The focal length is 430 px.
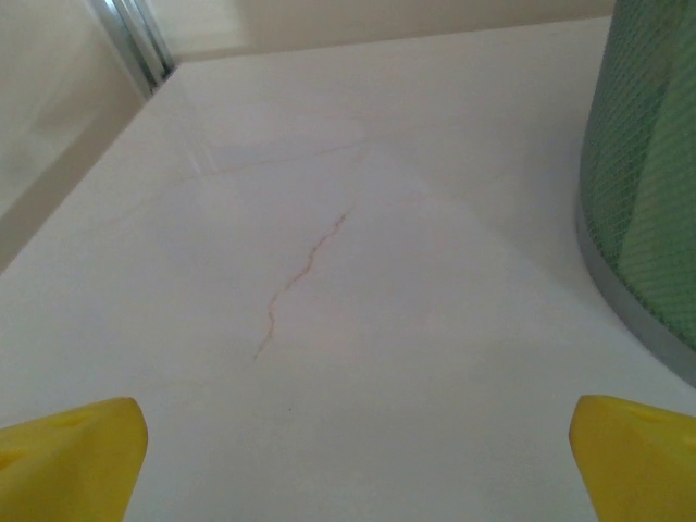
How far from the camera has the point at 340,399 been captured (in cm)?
16.7

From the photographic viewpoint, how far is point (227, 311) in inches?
8.08

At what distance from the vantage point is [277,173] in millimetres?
272

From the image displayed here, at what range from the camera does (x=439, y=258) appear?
0.204 m

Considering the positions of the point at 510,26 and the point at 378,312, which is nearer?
the point at 378,312

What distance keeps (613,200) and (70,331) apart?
250mm

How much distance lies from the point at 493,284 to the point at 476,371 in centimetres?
4.3

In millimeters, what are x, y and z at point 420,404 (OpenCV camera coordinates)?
(27, 54, 160)

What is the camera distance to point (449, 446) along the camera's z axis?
0.148 meters

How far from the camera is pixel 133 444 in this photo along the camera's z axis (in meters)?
0.090

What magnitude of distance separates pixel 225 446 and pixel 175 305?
8.1cm

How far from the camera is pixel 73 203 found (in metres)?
0.290

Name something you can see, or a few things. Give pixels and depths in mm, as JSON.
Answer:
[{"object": "table", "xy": [327, 272], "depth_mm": 210}]

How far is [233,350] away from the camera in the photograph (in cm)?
19.0

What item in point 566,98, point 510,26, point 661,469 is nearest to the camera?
point 661,469

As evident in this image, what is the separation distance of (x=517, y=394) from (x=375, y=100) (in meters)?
0.231

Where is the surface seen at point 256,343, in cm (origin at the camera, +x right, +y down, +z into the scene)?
(-4.1, 3.7, 19.1)

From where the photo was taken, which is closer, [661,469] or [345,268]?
[661,469]
